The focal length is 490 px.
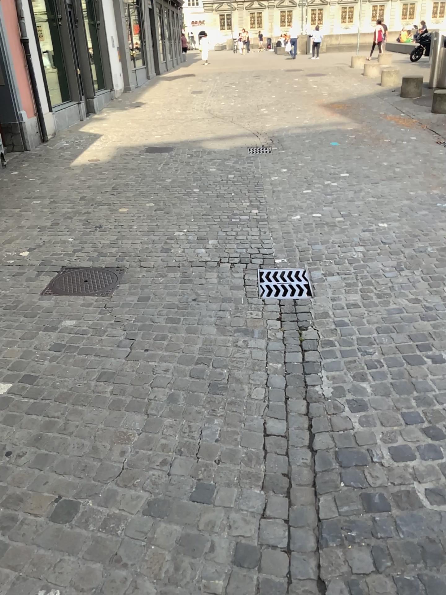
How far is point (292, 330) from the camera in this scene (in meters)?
2.98

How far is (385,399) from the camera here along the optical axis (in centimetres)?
233

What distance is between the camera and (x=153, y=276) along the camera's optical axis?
147 inches

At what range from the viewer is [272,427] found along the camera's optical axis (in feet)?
7.34

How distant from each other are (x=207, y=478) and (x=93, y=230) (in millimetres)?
3223

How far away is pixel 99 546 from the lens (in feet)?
5.60

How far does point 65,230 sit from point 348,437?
3479 millimetres

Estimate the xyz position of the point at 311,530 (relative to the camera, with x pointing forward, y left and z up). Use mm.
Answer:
(1744, -316, -846)

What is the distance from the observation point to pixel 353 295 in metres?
3.34

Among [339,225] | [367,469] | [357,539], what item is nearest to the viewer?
[357,539]

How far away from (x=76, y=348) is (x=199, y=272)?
126 centimetres

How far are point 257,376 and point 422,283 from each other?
151 centimetres

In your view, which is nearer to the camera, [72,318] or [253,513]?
[253,513]

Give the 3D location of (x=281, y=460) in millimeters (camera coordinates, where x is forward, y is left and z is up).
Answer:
(2053, -246, -705)

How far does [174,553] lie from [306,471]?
61 cm

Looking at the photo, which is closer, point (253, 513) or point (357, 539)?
point (357, 539)

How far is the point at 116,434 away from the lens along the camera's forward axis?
220cm

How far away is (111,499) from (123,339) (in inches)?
46.5

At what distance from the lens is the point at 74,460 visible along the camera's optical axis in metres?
2.06

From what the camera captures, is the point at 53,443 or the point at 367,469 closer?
the point at 367,469

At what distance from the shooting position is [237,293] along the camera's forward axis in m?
3.46

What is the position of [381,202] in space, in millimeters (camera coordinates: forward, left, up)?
(4969, -1604, 895)

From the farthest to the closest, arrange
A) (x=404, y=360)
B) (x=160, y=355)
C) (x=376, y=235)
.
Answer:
(x=376, y=235) > (x=160, y=355) > (x=404, y=360)
